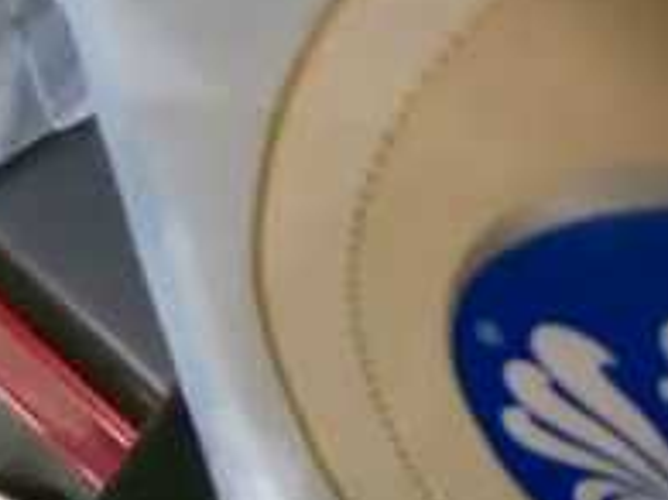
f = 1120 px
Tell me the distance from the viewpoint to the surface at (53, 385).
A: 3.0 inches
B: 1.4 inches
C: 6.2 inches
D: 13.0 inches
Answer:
D
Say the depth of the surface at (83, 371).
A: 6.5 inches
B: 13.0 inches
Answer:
B
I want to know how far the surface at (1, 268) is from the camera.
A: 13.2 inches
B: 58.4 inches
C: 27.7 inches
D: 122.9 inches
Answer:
A
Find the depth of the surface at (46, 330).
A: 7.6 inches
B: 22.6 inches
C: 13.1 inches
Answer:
C
